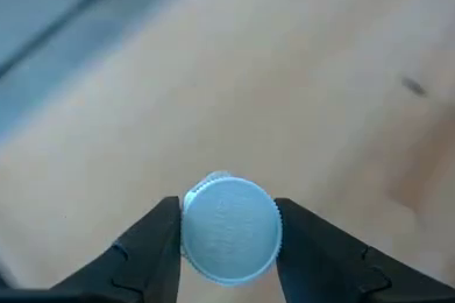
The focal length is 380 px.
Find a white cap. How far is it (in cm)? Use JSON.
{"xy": [232, 222], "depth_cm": 9.2}
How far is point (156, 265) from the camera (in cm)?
6.7
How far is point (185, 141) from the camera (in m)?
0.310
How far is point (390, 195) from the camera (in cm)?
36.4
